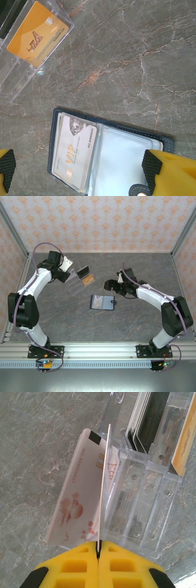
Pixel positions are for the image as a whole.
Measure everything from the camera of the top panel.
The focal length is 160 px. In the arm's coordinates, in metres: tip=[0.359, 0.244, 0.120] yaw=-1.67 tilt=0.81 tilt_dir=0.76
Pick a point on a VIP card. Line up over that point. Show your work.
VIP card: pixel (74, 155)
Where the gripper would land: (133, 133)
Offset right in the image: about -0.078 m
Offset up in the image: about -0.038 m
Image right, in the arm's axes = (cos(yaw), sin(yaw)) = (cos(-1.67), sin(-1.67)) = (-0.099, -0.995)
Image up, in the arm's axes = (-sin(yaw), cos(yaw)) = (0.995, -0.099)
Move = offset right * image right + offset up * image up = -0.078 * (-0.099, -0.995) + (-0.038) * (0.995, -0.099) = (-0.030, 0.081) m
New position = tip + move = (0.359, 0.244) + (-0.030, 0.081) = (0.329, 0.325) m
Distance to move = sqrt((-0.030)^2 + 0.081^2) = 0.086 m
Lined up to begin with (within 0.02 m)? 0.086 >= 0.02, so no
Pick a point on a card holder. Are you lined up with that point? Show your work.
Card holder: pixel (125, 155)
Where the gripper would land: (133, 133)
Offset right in the image: about -0.009 m
Offset up in the image: about -0.025 m
Image right, in the arm's axes = (cos(yaw), sin(yaw)) = (cos(-1.67), sin(-1.67)) = (-0.099, -0.995)
Image up, in the arm's axes = (-sin(yaw), cos(yaw)) = (0.995, -0.099)
Move = offset right * image right + offset up * image up = -0.009 * (-0.099, -0.995) + (-0.025) * (0.995, -0.099) = (-0.024, 0.011) m
New position = tip + move = (0.359, 0.244) + (-0.024, 0.011) = (0.335, 0.255) m
Distance to move = sqrt((-0.024)^2 + 0.011^2) = 0.026 m
Lined up (within 0.02 m)? 0.026 >= 0.02, so no
